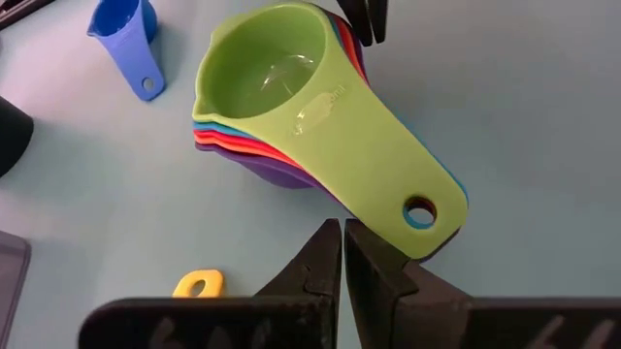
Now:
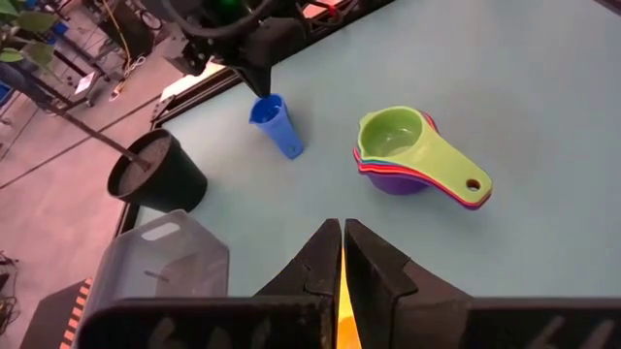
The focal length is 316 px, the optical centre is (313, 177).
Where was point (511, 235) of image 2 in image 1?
hidden
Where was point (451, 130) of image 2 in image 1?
[403, 65]
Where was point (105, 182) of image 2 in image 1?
hidden
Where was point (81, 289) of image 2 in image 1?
hidden
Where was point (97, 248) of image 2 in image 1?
hidden
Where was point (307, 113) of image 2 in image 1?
[185, 25]
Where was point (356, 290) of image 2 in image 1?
on the gripper
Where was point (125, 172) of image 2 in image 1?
out of view
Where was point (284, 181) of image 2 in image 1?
[132, 139]
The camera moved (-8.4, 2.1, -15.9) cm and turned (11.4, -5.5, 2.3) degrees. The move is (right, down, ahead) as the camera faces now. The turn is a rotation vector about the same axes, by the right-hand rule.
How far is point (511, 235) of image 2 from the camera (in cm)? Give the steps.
In image 1: hidden, so can't triangulate
Estimated depth ≈ 26.7 cm
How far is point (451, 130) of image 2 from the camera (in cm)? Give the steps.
In image 1: (403, 65)
Lens distortion: small
Without the rotation = (403, 65) rotated by (-11.4, 5.5, -2.3) degrees = (428, 126)
Disparity in x = 428 − 451 = -23 px
Pixels from centre = 428 − 313 = 115 px
Depth = (focal length × move right − pixels from centre × move ahead) ÷ disparity = (316 × (-8.4) − 115 × (-15.9)) ÷ (-23) = (-2654.4 − (-1828.5)) ÷ (-23) = -825.9 ÷ (-23) = 35.9 cm
